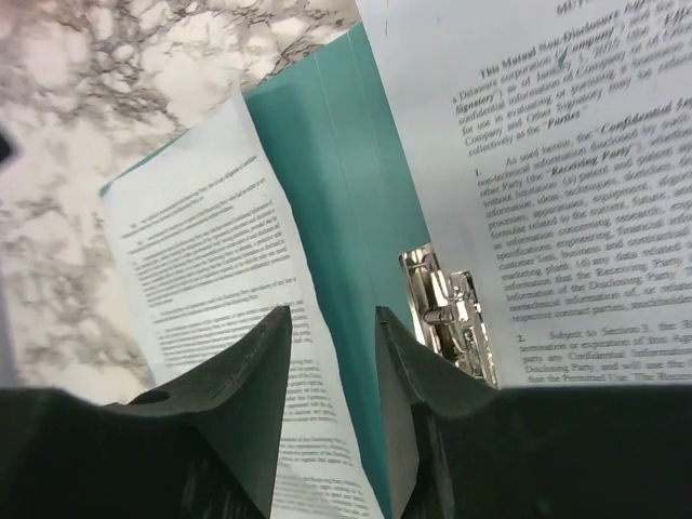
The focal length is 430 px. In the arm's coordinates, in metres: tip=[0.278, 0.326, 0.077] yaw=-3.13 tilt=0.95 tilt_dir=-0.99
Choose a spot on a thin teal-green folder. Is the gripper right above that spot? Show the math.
Thin teal-green folder: at (325, 162)
Spot straight below the gripper: (414, 291)
Gap right in the image ≈ -0.048 m
Gap up in the image ≈ 0.062 m
Image right, in the arm's axes = (cos(yaw), sin(yaw)) = (cos(-3.13), sin(-3.13)) = (-1.000, -0.012)
Image up, in the arm's axes = (-sin(yaw), cos(yaw)) = (0.012, -1.000)
Move = gap right * image right + gap up * image up = -0.048 * (-1.000, -0.012) + 0.062 * (0.012, -1.000) = (0.049, -0.061) m
Goal = tip + move = (0.278, 0.326) + (0.049, -0.061) = (0.327, 0.265) m
Length of the move = sqrt(0.049^2 + (-0.061)^2) = 0.078 m
Lined up (within 0.02 m)? 0.078 >= 0.02, so no
